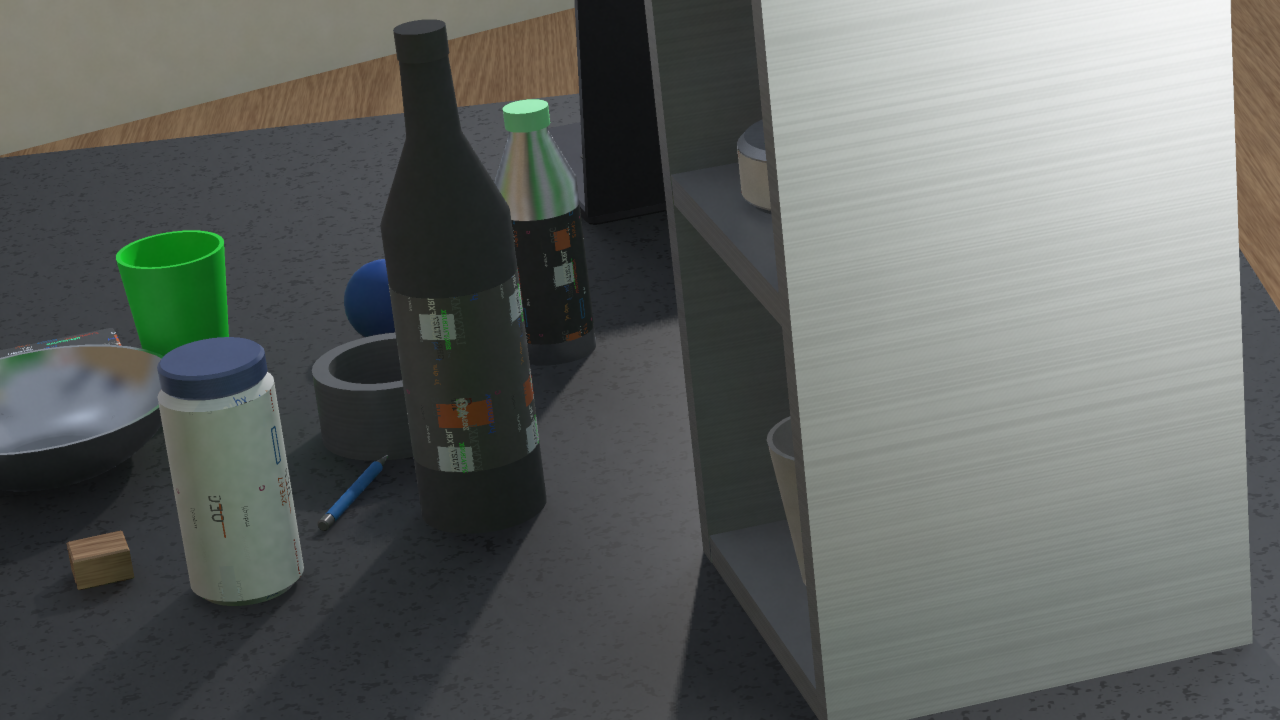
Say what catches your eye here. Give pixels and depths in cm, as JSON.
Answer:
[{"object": "block", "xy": [100, 560], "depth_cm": 183.5}, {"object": "bottle", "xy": [546, 237], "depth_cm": 205.7}]

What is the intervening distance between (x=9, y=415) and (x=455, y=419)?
1.280 feet

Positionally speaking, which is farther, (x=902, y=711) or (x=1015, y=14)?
(x=902, y=711)

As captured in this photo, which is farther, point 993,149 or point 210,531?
point 210,531

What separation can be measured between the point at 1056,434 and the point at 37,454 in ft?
2.244

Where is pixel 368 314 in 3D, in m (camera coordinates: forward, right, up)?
(2.128, -0.185, 0.031)

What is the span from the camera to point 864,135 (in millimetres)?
1475

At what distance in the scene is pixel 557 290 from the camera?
6.797ft

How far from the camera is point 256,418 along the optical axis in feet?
5.766

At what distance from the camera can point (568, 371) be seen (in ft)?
6.814

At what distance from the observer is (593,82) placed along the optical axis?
2.271 meters

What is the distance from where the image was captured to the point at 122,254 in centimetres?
207.9

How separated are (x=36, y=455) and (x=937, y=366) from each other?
2.142ft

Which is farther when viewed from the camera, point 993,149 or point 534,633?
point 534,633

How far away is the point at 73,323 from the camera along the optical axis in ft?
7.423

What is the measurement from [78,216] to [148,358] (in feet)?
1.524

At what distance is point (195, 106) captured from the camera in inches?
194.77

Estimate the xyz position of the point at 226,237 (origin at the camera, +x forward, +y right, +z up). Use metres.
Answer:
(2.405, -0.318, 0.094)
